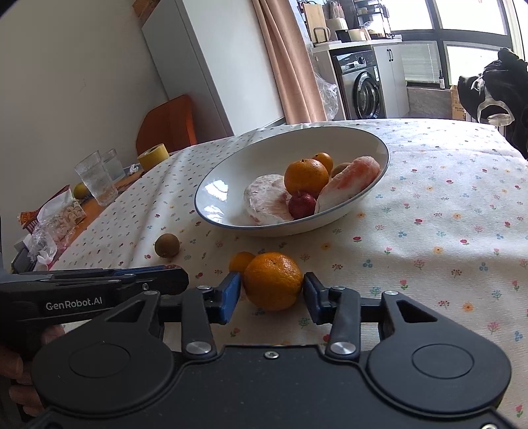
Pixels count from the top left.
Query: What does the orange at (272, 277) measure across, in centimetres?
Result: About 3.2 cm
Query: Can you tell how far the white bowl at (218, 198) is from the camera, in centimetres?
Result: About 26.9 cm
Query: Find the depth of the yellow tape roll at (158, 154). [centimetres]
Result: About 55.8 cm
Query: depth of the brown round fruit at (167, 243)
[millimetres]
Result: About 236 mm
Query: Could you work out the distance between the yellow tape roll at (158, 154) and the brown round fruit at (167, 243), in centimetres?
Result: About 41.1 cm
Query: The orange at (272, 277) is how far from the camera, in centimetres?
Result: About 12.7 cm
